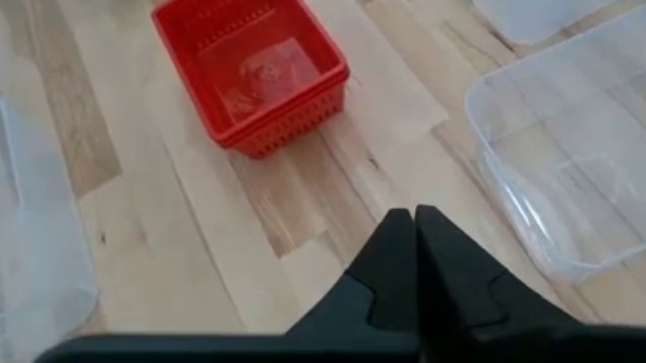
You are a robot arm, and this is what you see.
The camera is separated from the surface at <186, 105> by 19.1in.
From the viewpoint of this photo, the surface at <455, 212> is 15.2in away.
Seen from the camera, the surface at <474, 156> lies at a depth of 15.8in.
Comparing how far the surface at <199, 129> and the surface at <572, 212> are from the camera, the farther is the surface at <199, 129>.
